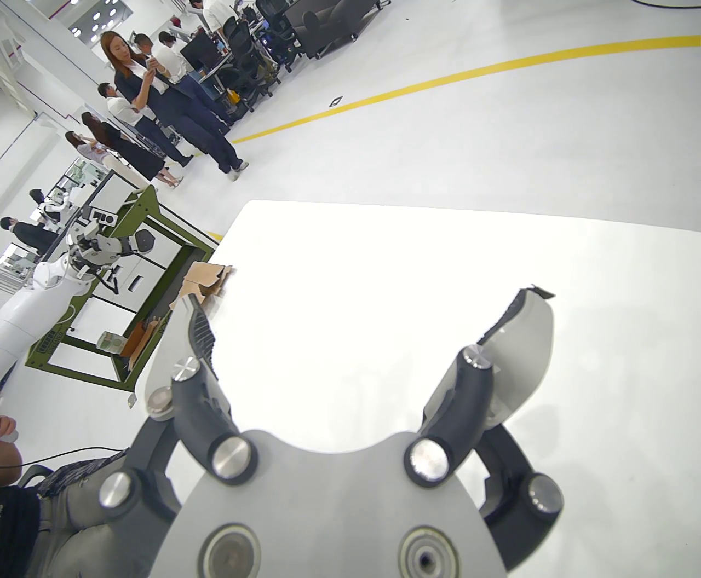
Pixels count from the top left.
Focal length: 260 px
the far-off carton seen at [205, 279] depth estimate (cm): 66
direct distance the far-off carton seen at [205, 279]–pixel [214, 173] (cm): 308
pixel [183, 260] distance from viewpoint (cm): 132
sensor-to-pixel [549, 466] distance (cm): 20
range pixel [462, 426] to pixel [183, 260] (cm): 150
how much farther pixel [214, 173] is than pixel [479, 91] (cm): 179
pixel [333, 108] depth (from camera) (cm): 227
